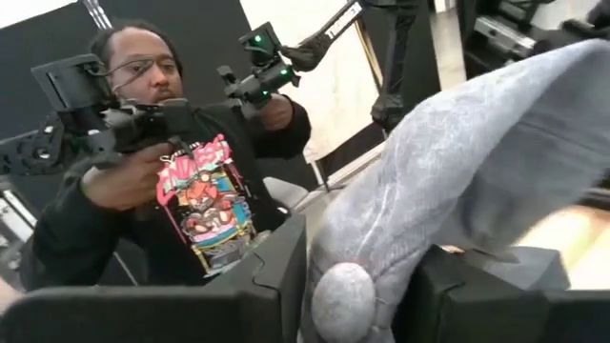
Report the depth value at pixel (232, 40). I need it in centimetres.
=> 203.0 cm
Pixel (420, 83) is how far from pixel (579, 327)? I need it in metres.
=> 3.192 m
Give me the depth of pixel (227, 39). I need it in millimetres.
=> 2014 mm
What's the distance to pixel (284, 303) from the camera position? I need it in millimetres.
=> 64 mm
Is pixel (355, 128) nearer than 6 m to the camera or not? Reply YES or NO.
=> YES
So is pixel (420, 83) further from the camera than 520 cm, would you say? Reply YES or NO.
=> NO
